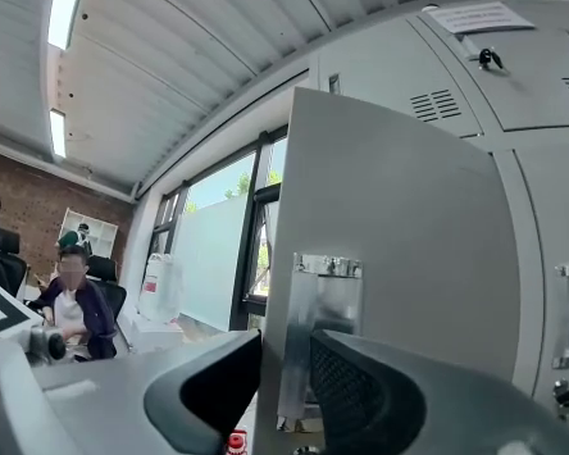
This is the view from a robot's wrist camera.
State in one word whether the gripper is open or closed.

Open

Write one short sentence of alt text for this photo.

A wide-angle view from a gripper shows a grey metal cabinet door standing open in an office, with a seated person in the background.

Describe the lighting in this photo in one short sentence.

Daylight from the windows and ceiling strip lights make the room bright.

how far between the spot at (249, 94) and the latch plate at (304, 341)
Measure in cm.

That's roughly 181 cm.

